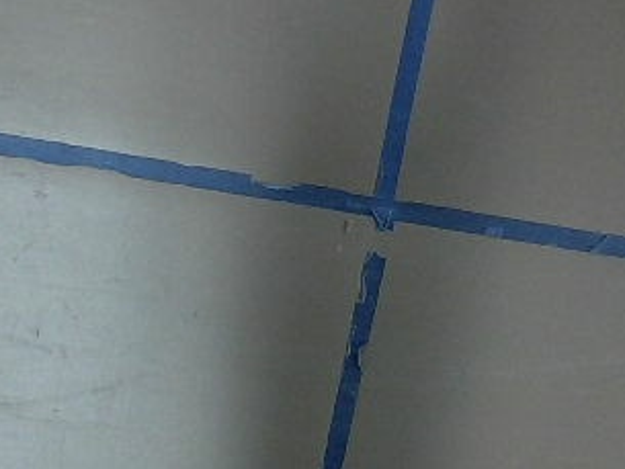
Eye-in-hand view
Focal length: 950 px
the point at [480, 443] depth (from camera) - 0.475m
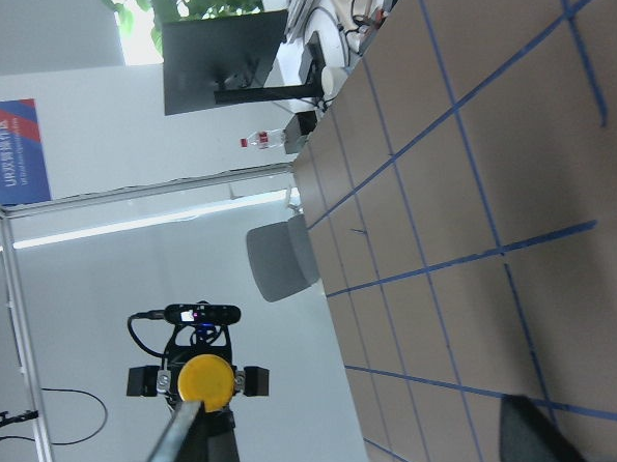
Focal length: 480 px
the point at [312, 93] depth (from camera) - 1.495m
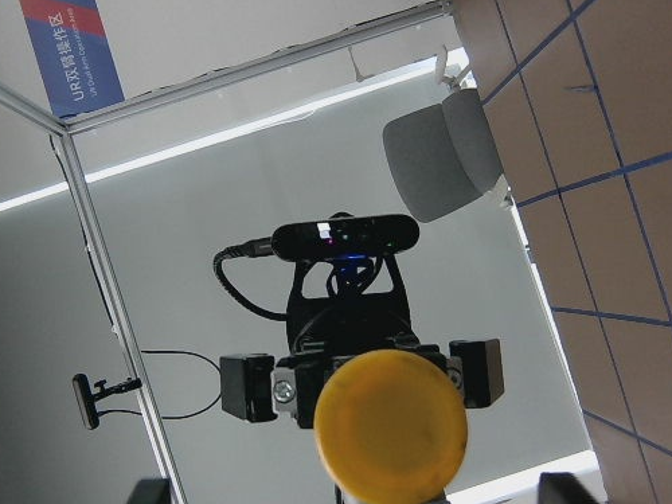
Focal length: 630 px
the point at [496, 105] depth (from camera) - 1.346m
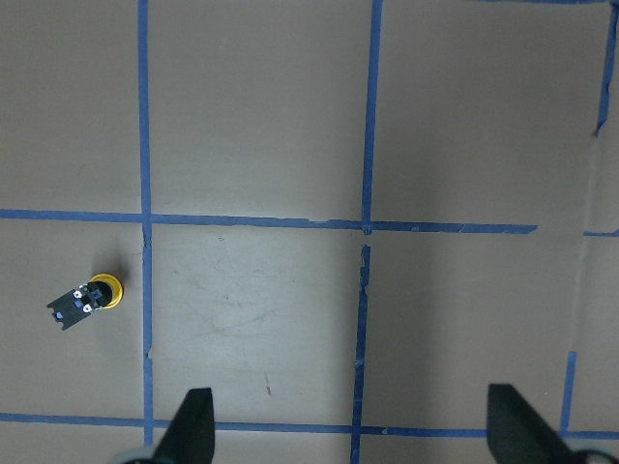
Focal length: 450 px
the point at [184, 15] depth (from camera) - 0.461m
